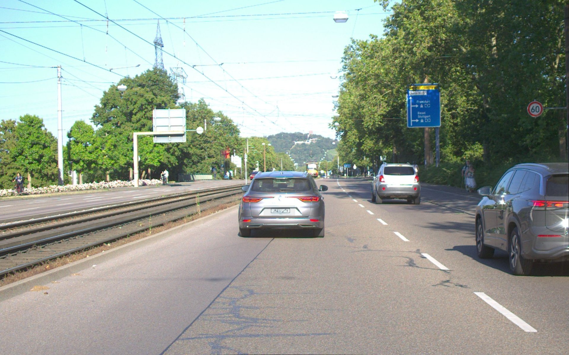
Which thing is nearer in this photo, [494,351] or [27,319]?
[494,351]

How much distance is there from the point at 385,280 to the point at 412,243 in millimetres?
7459

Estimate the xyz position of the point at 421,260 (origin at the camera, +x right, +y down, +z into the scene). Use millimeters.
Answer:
(2379, 1470, 17334)

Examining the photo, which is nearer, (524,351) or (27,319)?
(524,351)

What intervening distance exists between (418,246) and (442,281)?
20.4 feet

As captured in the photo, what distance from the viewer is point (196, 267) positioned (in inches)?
607

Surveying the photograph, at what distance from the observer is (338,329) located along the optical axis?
9462 millimetres

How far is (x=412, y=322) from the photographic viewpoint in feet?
33.5

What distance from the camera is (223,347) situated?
8588 millimetres

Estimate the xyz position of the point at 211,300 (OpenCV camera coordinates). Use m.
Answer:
(-0.81, 1.44, 11.59)

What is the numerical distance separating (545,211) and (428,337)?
4.93 m

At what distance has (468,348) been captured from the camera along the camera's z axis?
28.6 feet

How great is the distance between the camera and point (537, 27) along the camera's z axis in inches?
1817

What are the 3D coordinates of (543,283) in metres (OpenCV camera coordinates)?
(3.57, 1.49, 13.88)

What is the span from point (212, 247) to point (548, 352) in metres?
11.5

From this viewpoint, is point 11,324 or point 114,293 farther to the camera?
point 114,293

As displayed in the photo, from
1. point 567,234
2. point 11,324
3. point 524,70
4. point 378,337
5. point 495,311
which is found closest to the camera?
point 378,337

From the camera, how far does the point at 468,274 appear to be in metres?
15.0

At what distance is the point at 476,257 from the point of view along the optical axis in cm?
1801

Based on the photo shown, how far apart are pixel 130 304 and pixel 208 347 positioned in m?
2.87

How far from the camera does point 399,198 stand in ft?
137

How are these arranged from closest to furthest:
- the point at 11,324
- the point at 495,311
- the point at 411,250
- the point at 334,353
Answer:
the point at 334,353
the point at 11,324
the point at 495,311
the point at 411,250

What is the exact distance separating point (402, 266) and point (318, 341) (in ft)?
24.1
